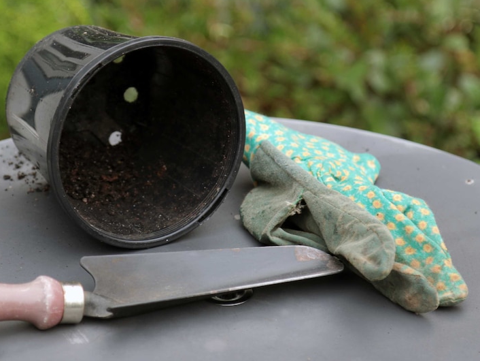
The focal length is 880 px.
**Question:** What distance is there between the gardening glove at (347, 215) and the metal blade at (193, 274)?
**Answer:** 10.6 cm

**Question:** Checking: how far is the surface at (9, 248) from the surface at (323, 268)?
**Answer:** 20.5 cm

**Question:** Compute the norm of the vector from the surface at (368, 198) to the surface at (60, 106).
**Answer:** 20.7 cm

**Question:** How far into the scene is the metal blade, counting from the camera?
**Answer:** 53.2 cm

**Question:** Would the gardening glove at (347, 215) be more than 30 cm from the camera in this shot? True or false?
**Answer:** true

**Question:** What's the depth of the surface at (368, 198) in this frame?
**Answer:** 57.6 cm

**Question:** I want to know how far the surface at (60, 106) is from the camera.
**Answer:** 54.3 cm

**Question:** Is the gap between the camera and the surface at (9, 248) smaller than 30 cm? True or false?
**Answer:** false

